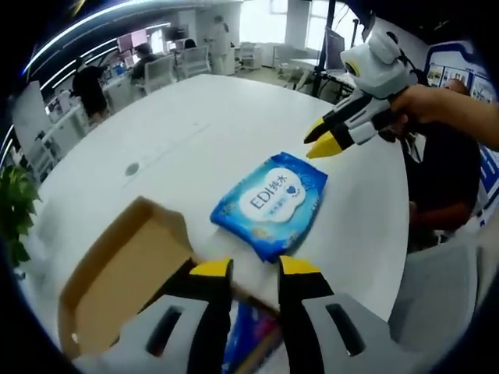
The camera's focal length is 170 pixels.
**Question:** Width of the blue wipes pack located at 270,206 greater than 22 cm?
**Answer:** No

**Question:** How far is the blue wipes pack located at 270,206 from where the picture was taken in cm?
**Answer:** 22.3 cm

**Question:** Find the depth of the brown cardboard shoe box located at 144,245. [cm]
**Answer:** 19.3 cm

